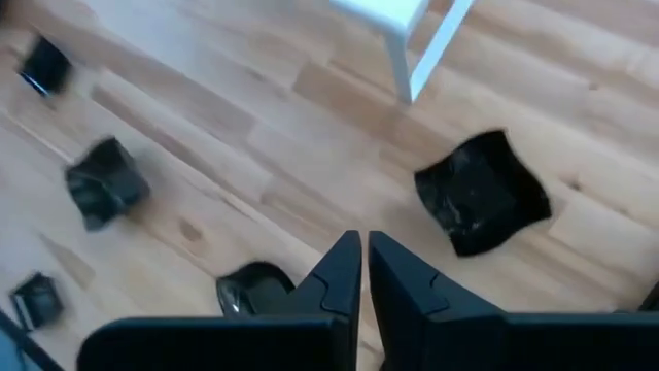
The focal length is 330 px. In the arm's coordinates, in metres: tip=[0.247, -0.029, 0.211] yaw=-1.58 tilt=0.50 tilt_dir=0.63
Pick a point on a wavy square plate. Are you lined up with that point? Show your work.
Wavy square plate: at (481, 193)
Where the gripper would land: (417, 212)
Gap right in the image ≈ 0.055 m
Gap up in the image ≈ 0.019 m
Image right, in the arm's axes = (cos(yaw), sin(yaw)) = (cos(-1.58), sin(-1.58)) = (-0.009, -1.000)
Image up, in the arm's axes = (-sin(yaw), cos(yaw)) = (1.000, -0.009)
Move = gap right × image right + gap up × image up = 0.055 × (-0.009, -1.000) + 0.019 × (1.000, -0.009) = (0.019, -0.055) m
New position = tip + move = (0.247, -0.029) + (0.019, -0.055) = (0.266, -0.084) m
Distance to move = √(0.019² + (-0.055)²) = 0.058 m
Lined up (within 0.02 m)? 0.058 ≥ 0.02, so no
